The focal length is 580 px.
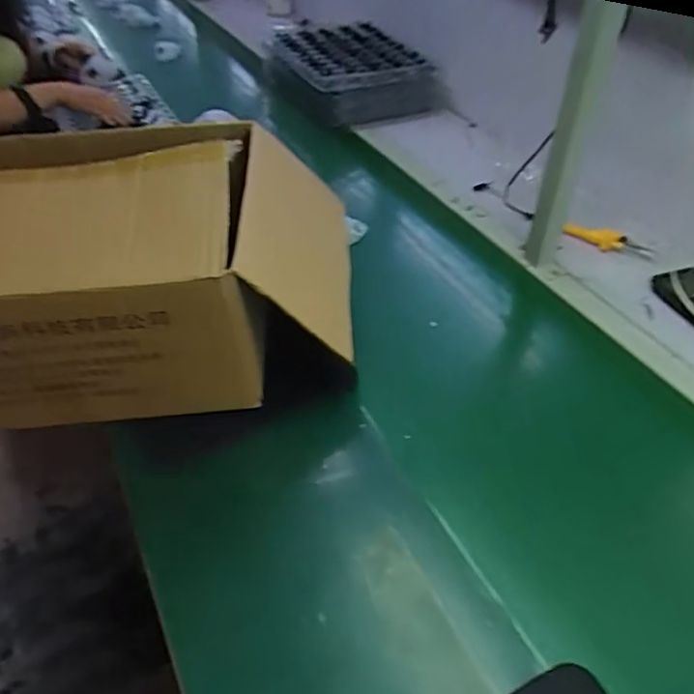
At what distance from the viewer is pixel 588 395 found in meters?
0.888

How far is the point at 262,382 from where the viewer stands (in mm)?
709

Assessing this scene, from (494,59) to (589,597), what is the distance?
1.054 meters

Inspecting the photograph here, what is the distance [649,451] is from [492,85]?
89.2 cm

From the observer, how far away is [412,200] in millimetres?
932

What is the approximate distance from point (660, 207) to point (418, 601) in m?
0.765

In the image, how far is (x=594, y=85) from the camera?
84.4cm

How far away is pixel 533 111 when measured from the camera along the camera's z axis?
135.8 centimetres

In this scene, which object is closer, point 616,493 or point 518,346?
point 616,493

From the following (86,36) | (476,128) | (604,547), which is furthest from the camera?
(86,36)

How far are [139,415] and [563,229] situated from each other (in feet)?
2.465

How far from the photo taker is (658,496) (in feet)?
2.679

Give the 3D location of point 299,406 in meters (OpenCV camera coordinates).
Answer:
(-0.062, 0.077, 0.749)

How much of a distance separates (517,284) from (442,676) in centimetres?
64.6

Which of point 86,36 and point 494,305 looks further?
point 86,36

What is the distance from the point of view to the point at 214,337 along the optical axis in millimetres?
644

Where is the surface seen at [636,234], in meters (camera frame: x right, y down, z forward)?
(0.501, -0.195, 1.006)

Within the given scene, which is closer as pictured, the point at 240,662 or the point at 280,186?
the point at 240,662

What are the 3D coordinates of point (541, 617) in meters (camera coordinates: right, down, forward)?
(0.292, 0.405, 0.872)

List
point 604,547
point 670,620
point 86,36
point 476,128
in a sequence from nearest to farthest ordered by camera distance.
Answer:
point 670,620, point 604,547, point 476,128, point 86,36

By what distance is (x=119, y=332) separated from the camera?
0.630 m

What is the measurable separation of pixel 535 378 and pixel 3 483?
1297mm

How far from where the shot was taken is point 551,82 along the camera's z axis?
4.245 ft
